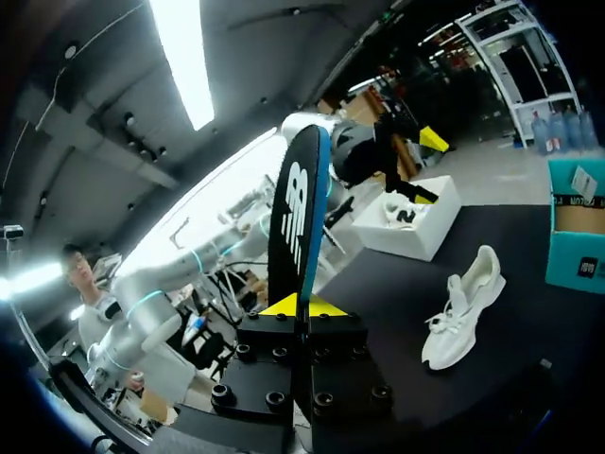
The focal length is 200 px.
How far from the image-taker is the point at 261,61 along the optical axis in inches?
107.41

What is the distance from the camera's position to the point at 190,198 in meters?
4.196

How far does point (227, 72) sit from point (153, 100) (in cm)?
135.3

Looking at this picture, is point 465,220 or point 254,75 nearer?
point 465,220

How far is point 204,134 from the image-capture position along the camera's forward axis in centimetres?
389.0

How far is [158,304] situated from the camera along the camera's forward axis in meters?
0.337

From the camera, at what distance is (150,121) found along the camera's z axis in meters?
2.115

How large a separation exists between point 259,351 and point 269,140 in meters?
5.128

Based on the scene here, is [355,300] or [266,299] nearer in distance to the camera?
[355,300]

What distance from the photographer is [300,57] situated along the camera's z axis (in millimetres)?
3218

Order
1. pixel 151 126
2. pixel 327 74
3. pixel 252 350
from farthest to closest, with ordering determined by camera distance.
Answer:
pixel 327 74
pixel 151 126
pixel 252 350

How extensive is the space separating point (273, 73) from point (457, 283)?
15.203 ft

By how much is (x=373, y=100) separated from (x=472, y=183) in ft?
6.873

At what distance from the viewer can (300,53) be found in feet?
10.080

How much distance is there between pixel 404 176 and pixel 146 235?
230.95 inches

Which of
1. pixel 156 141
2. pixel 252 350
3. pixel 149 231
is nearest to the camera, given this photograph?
pixel 252 350

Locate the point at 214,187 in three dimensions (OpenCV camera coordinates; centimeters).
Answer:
(-210.2, -82.0, 437.0)

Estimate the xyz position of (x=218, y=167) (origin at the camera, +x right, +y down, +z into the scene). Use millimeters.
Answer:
(-2000, -1297, 4350)

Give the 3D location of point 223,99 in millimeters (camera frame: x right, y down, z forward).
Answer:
(-1584, -2446, 3230)

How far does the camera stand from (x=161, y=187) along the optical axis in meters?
4.006

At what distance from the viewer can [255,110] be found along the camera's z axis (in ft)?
14.866

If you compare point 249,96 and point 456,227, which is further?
point 249,96

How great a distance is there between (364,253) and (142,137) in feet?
11.543
